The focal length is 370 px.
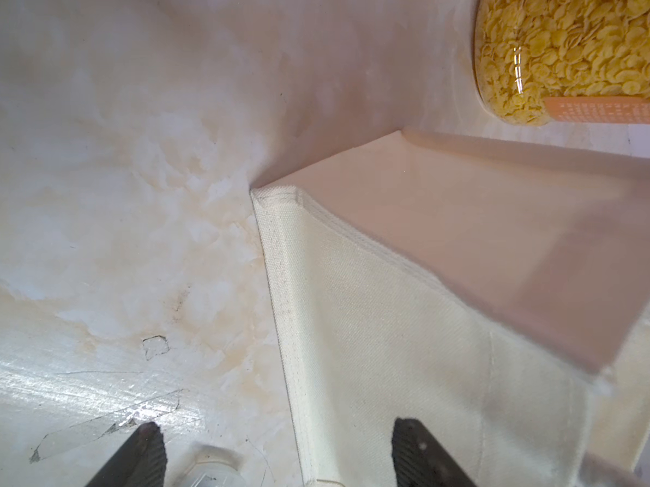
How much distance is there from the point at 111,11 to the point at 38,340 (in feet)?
0.420

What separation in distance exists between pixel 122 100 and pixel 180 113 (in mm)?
25

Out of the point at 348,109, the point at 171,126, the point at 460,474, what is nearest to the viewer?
the point at 460,474

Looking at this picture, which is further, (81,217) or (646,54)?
(646,54)

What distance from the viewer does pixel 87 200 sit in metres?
0.139

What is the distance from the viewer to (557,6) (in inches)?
9.77

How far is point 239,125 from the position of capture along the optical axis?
177mm

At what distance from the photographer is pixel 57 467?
155mm

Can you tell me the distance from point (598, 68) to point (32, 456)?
14.31 inches

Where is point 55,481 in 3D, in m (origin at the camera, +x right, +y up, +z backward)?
(-0.127, -0.105, -0.156)

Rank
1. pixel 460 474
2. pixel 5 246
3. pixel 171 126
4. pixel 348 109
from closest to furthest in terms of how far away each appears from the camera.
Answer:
pixel 460 474
pixel 5 246
pixel 171 126
pixel 348 109

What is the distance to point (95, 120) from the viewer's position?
0.439ft

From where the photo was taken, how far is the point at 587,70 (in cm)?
25.2

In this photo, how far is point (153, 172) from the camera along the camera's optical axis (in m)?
0.154

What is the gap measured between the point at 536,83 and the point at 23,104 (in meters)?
0.304

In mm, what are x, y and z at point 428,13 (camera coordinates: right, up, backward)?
(64, 140, -249)

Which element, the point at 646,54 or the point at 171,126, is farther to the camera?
the point at 646,54

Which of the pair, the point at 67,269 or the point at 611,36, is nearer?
the point at 67,269

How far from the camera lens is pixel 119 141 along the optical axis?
141 millimetres

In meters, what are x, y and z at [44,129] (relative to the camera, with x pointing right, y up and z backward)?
(-0.105, 0.040, -0.123)

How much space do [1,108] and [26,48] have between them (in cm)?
2.2

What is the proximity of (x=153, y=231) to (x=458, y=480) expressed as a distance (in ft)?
0.468

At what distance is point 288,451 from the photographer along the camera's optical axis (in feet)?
0.862
